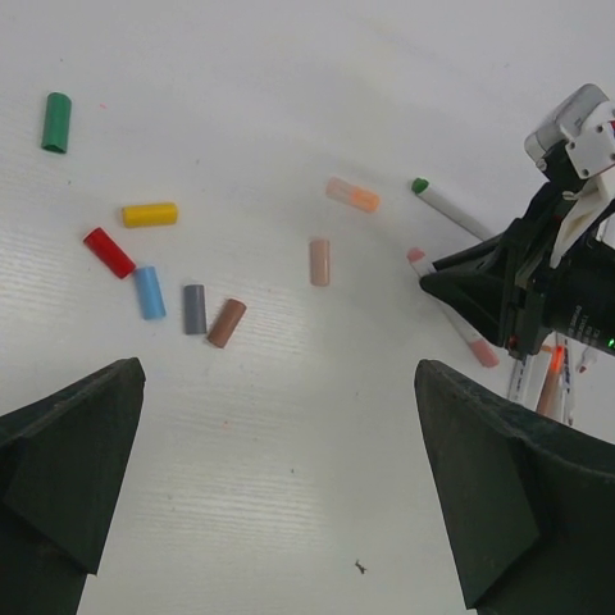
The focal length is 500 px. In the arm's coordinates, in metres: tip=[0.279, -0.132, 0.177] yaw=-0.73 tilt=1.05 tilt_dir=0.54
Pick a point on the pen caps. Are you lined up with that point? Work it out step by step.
Pen caps: pixel (150, 292)
Where the gripper would land if it went straight down: (161, 364)
Gap right in the picture ≈ -0.009 m
Gap up in the picture ≈ 0.042 m
Picture right, in the arm's axes = (cos(yaw), sin(yaw)) = (cos(-0.73), sin(-0.73)) = (0.745, -0.667)
Picture up, in the arm's axes = (-sin(yaw), cos(yaw)) = (0.667, 0.745)
Move = gap right · picture right + gap up · picture up = -0.009 · (0.745, -0.667) + 0.042 · (0.667, 0.745) = (0.021, 0.037) m
New position = tip + move = (0.279, -0.132) + (0.021, 0.037) = (0.300, -0.095) m
Length of the move = √(0.021² + 0.037²) = 0.043 m
Lined up (within 0.02 m)? 0.043 ≥ 0.02, so no
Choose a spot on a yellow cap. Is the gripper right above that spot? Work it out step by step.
Yellow cap: pixel (150, 213)
Where the gripper would land if it went straight down: (161, 364)
Gap right in the picture ≈ -0.011 m
Gap up in the picture ≈ 0.088 m
Picture right, in the arm's axes = (cos(yaw), sin(yaw)) = (cos(-0.73), sin(-0.73)) = (0.745, -0.667)
Picture up, in the arm's axes = (-sin(yaw), cos(yaw)) = (0.667, 0.745)
Move = gap right · picture right + gap up · picture up = -0.011 · (0.745, -0.667) + 0.088 · (0.667, 0.745) = (0.051, 0.073) m
New position = tip + move = (0.279, -0.132) + (0.051, 0.073) = (0.330, -0.059) m
Length of the move = √(0.051² + 0.073²) = 0.089 m
Lined up (within 0.02 m)? 0.089 ≥ 0.02, so no
